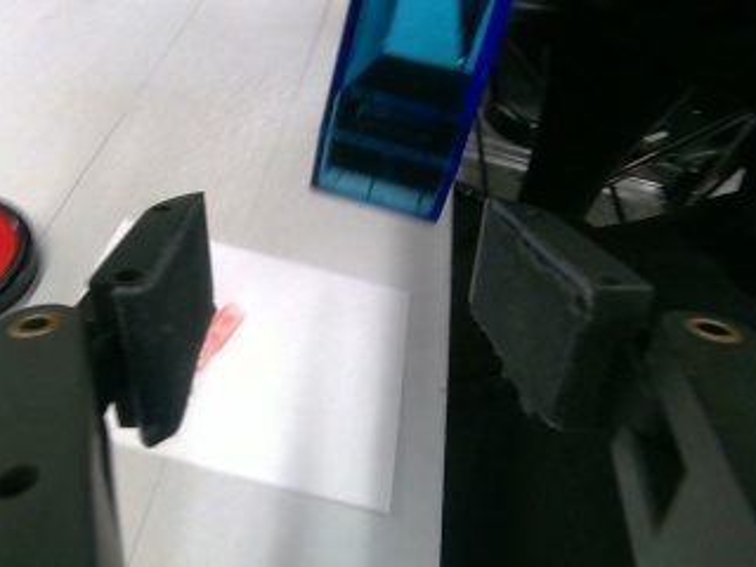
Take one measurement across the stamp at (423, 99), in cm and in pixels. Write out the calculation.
Physical size ≈ 3.1 cm
Edges: (334, 77), (476, 113)
Size in the image = √((476 − 334)² + (113 − 77)²) = 146 px
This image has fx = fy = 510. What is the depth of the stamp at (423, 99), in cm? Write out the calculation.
Depth = focal length × physical size / size in the image = 510 × 3.1 / 146 = 10.8 cm
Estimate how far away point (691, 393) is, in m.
0.063
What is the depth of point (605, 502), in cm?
21.0
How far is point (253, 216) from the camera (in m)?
0.270
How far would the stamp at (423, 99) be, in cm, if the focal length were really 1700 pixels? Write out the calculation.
Depth = focal length × physical size / size in the image = 1700 × 3.1 / 146 = 36.1 cm
